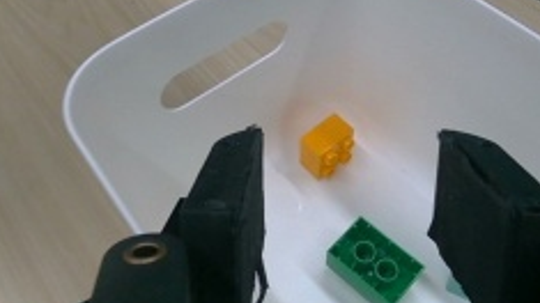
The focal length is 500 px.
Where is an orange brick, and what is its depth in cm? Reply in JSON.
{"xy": [329, 143], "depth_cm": 32.0}
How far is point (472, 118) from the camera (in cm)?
27.9
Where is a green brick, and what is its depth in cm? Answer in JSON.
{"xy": [375, 262], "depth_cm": 28.6}
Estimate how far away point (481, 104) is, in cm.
26.9
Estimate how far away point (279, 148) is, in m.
0.35
